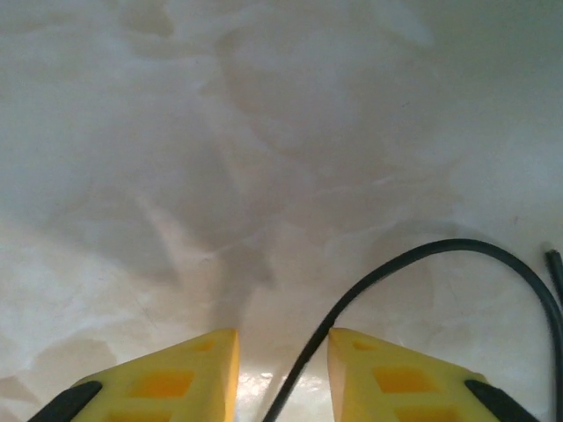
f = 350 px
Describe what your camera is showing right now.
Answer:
A thin, dark, curved cable lies on a pale, mottled, shiny surface, with the tips of my gripper fingers at the bottom of the view.
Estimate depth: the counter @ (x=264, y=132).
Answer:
About 10 centimetres.
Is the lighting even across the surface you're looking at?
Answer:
No, some areas are in soft shadow while others are brighter, with a shiny reflection near the bottom.
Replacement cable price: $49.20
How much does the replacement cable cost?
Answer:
The replacement cable costs $49.20.
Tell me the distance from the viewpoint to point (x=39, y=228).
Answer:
About 10 centimetres.
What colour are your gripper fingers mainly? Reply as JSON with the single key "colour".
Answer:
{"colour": "yellow"}
